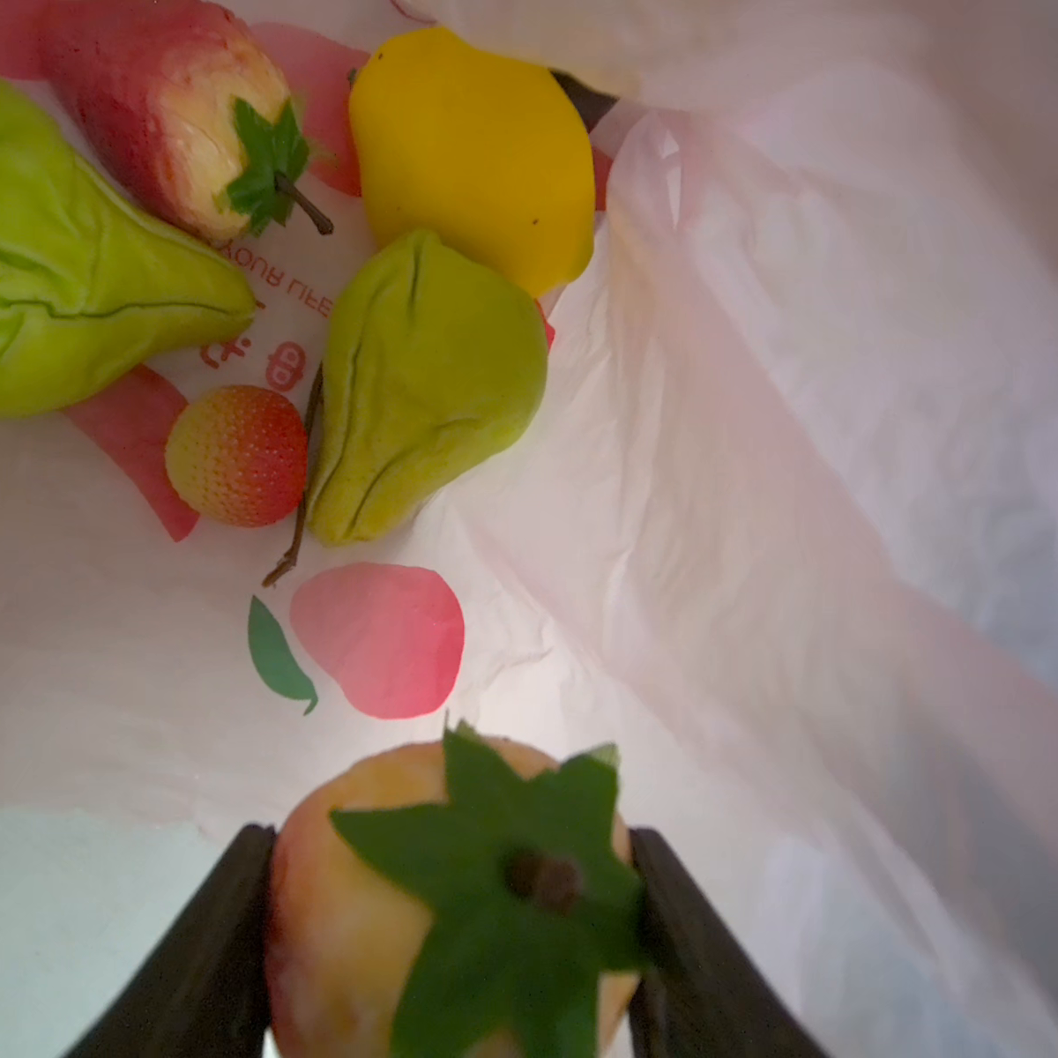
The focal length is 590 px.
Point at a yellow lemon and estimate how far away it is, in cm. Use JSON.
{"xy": [465, 119], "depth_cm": 17.3}
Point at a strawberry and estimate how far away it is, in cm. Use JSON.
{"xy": [235, 443], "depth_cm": 15.7}
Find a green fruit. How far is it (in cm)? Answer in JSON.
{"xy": [18, 284], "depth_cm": 12.8}
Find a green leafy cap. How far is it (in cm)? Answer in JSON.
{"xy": [505, 857], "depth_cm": 7.8}
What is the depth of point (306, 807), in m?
0.086
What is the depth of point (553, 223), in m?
0.182
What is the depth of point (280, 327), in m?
0.198
